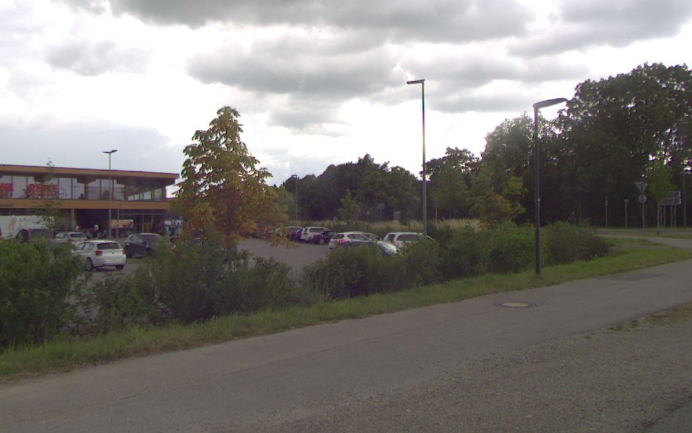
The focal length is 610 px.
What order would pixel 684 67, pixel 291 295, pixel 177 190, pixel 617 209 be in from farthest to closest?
pixel 617 209, pixel 684 67, pixel 177 190, pixel 291 295

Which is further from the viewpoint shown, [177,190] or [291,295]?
[177,190]

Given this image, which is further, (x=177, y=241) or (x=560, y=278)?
(x=560, y=278)

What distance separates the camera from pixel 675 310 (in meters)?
10.1

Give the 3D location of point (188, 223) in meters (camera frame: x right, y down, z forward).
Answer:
(-3.71, 0.16, 14.06)

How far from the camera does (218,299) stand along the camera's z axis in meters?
11.7

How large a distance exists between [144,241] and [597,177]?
46662 millimetres

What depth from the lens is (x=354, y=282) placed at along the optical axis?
680 inches

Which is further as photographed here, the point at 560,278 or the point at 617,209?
the point at 617,209

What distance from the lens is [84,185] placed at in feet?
240

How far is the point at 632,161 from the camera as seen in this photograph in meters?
63.7

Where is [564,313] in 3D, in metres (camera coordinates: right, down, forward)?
(3.27, 1.41, 9.77)

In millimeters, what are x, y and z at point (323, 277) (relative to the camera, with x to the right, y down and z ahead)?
(-655, 1577, 16588)

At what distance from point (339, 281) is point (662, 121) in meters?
55.5

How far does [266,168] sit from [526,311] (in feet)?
26.6

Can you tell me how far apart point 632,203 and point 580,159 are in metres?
6.87

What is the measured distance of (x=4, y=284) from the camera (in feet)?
28.7

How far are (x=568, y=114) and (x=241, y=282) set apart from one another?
6584 centimetres

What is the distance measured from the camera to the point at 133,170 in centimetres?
7546

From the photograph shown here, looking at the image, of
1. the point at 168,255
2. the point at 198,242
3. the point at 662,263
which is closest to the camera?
the point at 168,255

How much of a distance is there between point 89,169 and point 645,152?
209 ft

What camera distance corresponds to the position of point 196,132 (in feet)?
47.2

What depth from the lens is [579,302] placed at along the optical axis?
11136mm
